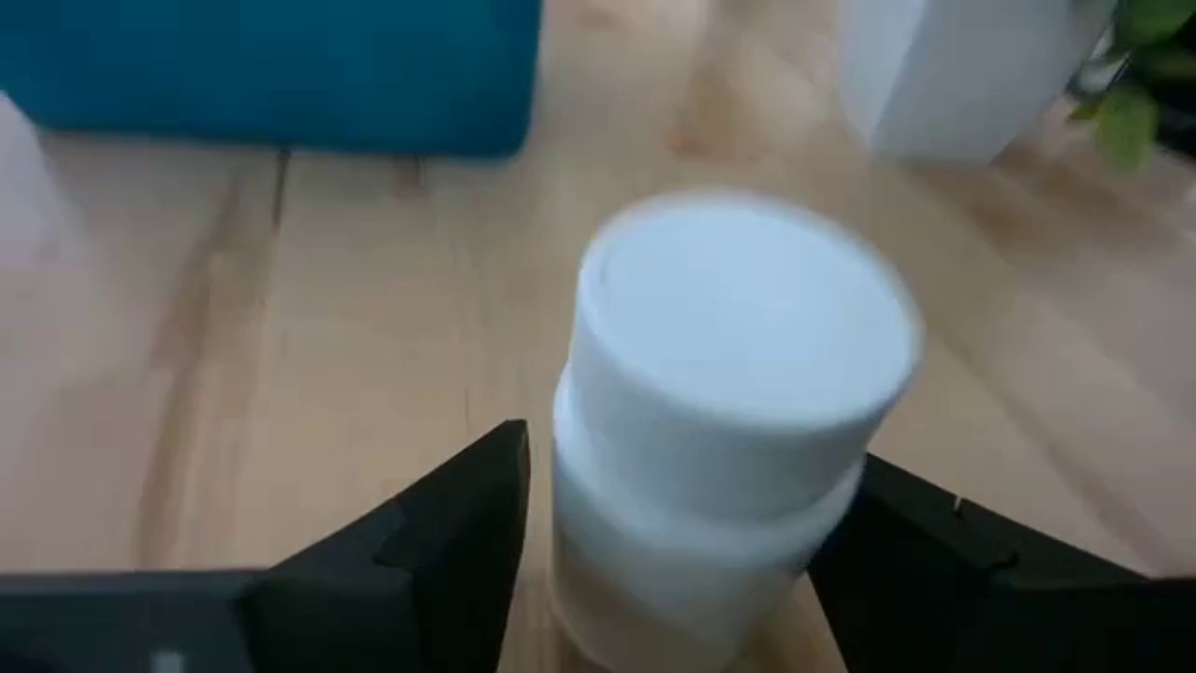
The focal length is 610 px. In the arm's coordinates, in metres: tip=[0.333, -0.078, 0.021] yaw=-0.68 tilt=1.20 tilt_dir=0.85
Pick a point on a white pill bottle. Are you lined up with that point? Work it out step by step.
White pill bottle: pixel (744, 348)
Spot straight below the gripper: (658, 449)
Error right in the image: about -0.001 m
Error up in the image: about -0.026 m (as if seen from straight overhead; perspective puts the point's pixel above the landing spot)
Image right, in the arm's axes = (cos(yaw), sin(yaw)) = (cos(-0.68), sin(-0.68)) = (0.778, -0.629)
Image up, in the arm's axes = (-sin(yaw), cos(yaw)) = (0.629, 0.778)
Move = error right * image right + error up * image up = -0.001 * (0.778, -0.629) + (-0.026) * (0.629, 0.778) = (-0.017, -0.020) m
Target = tip + move = (0.333, -0.078) + (-0.017, -0.020) = (0.316, -0.098) m
Distance to move = sqrt((-0.017)^2 + (-0.020)^2) = 0.026 m
Lined up (within 0.02 m)? 0.026 >= 0.02, so no
